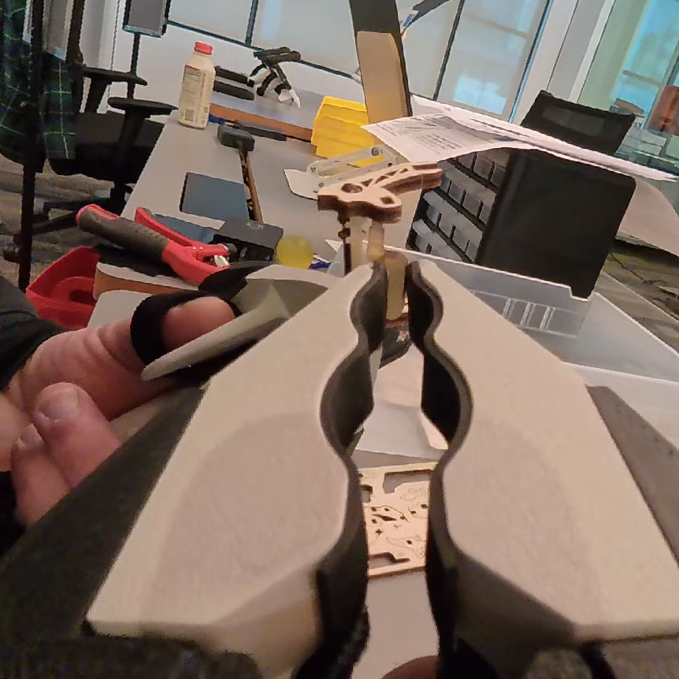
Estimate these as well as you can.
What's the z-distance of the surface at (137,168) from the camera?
The camera is 216 centimeters from the surface at (137,168).

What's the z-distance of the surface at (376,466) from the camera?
The camera is 45 centimeters from the surface at (376,466).

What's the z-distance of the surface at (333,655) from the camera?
The camera is 29 centimeters from the surface at (333,655).

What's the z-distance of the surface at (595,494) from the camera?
The camera is 8 centimeters from the surface at (595,494).

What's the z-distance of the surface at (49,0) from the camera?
The camera is 160 centimeters from the surface at (49,0).

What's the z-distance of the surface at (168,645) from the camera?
The camera is 6 centimeters from the surface at (168,645).

